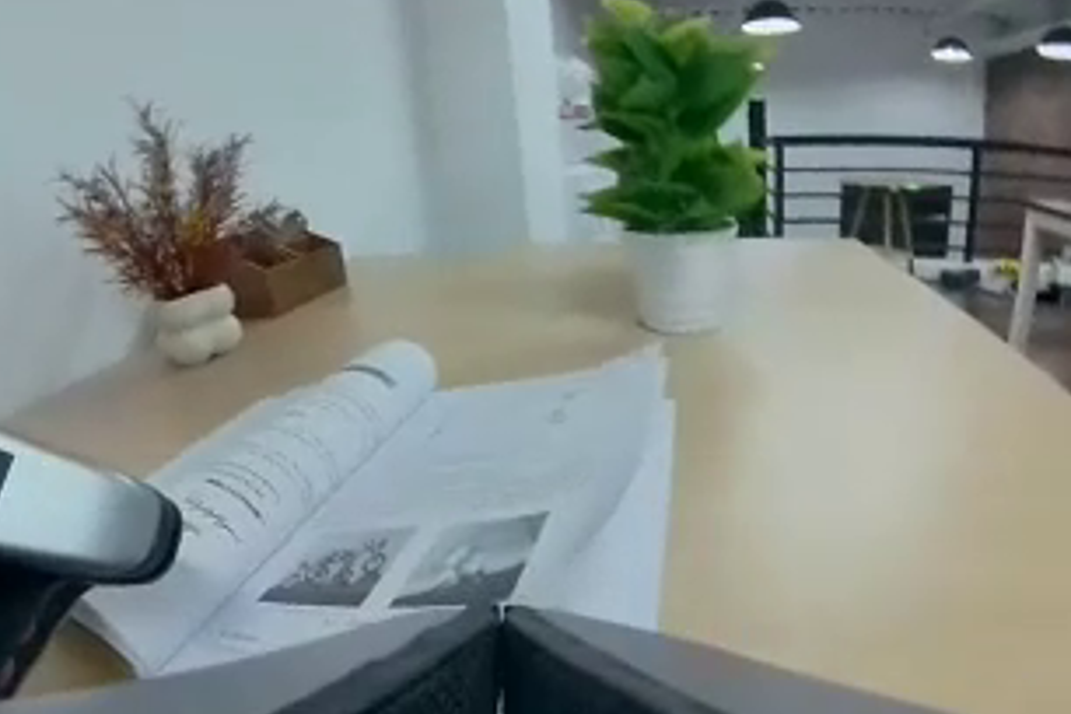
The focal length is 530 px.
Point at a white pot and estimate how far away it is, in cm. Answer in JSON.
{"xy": [684, 271], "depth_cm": 44.4}
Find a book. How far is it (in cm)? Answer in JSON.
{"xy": [365, 495], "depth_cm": 26.5}
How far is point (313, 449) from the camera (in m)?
0.27
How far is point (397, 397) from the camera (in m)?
0.33
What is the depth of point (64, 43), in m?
0.51
